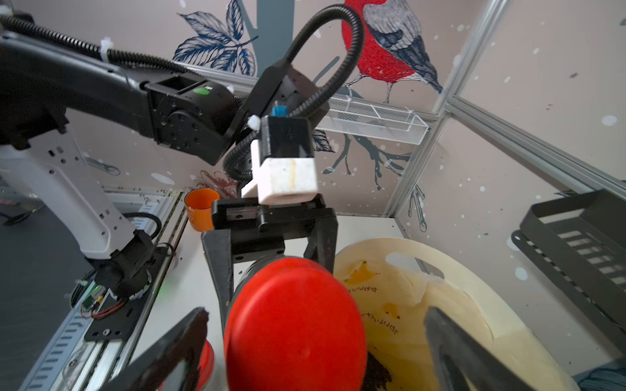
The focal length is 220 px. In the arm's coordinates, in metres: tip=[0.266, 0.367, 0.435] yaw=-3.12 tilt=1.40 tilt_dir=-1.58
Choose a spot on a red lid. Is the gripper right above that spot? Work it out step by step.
Red lid: pixel (294, 336)
Spot straight below the gripper: (314, 321)
Offset right in the picture ~ -0.008 m
Offset up in the picture ~ -0.004 m
Picture right, in the arm's axes = (cos(yaw), sin(yaw)) = (cos(-3.12), sin(-3.12)) = (-1.000, -0.022)
Picture up, in the arm's axes = (-sin(yaw), cos(yaw)) = (0.022, -1.000)
Move = offset right * picture right + offset up * picture up = -0.008 * (-1.000, -0.022) + (-0.004) * (0.022, -1.000) = (0.008, 0.004) m
New position = tip + move = (0.266, 0.367) + (0.008, 0.004) = (0.274, 0.371) m
Length of the move = sqrt(0.008**2 + 0.004**2) = 0.009 m
Lined up (within 0.02 m)? 0.009 < 0.02, so yes
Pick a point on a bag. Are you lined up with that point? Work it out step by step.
Bag: pixel (394, 294)
Spot straight below the gripper: (314, 321)
Offset right in the picture ~ 0.190 m
Offset up in the picture ~ 0.165 m
Picture right, in the arm's axes = (cos(yaw), sin(yaw)) = (cos(-3.12), sin(-3.12)) = (-1.000, -0.022)
Picture up, in the arm's axes = (-sin(yaw), cos(yaw)) = (0.022, -1.000)
Move = offset right * picture right + offset up * picture up = 0.190 * (-1.000, -0.022) + 0.165 * (0.022, -1.000) = (-0.186, -0.169) m
New position = tip + move = (0.266, 0.367) + (-0.186, -0.169) = (0.080, 0.198) m
Length of the move = sqrt((-0.186)**2 + (-0.169)**2) = 0.251 m
Lined up (within 0.02 m)? 0.251 >= 0.02, so no
